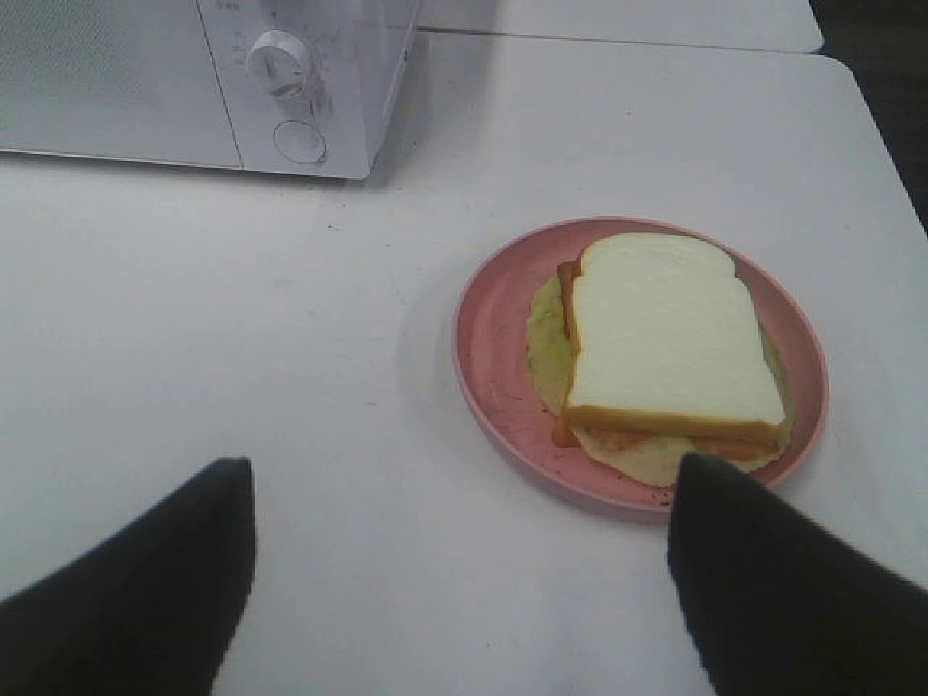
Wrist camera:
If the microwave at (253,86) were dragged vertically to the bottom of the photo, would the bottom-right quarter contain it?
no
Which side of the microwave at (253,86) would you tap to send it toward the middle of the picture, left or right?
left
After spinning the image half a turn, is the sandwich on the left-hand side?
yes
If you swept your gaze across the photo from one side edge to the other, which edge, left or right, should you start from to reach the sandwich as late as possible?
left
